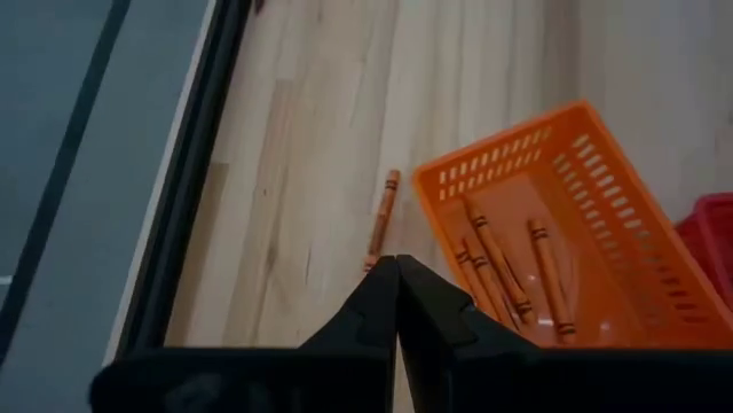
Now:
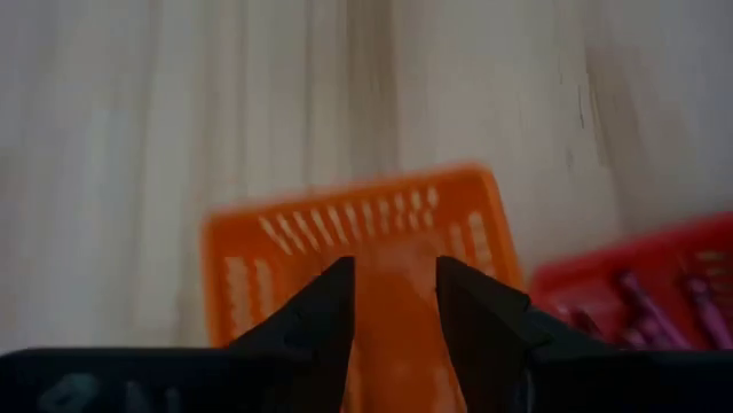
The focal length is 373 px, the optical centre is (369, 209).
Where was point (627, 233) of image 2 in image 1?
out of view
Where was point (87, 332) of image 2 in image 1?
[340, 215]
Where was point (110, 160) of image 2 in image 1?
[361, 102]
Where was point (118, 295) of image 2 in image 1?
[363, 194]
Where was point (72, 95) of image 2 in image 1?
[335, 55]
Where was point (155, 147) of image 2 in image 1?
[393, 97]
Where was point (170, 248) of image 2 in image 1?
[401, 168]
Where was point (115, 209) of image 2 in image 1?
[363, 136]
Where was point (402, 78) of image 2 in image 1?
[583, 72]
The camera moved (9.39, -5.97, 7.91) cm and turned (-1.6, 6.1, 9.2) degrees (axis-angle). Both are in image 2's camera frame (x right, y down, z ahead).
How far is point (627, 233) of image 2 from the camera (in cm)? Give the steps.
Match in image 1: out of view, so can't triangulate
Depth ≈ 19.0 cm
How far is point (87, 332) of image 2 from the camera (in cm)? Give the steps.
Match in image 1: (340, 215)
Lens distortion: small
With the camera's turn undone = (340, 215) rotated by (1.6, -6.1, -9.2) degrees = (300, 212)
Shift in x = 300 - 87 = 213 px
Pixels from centre = 300 - 369 = -69 px
Depth = (focal length · move right - pixels from centre · move ahead) / shift = (373 · 9.39 - (-69) · 7.91) / 213 = (3502.47 - (-545.79)) / 213 = 4048.26 / 213 = 19.0 cm
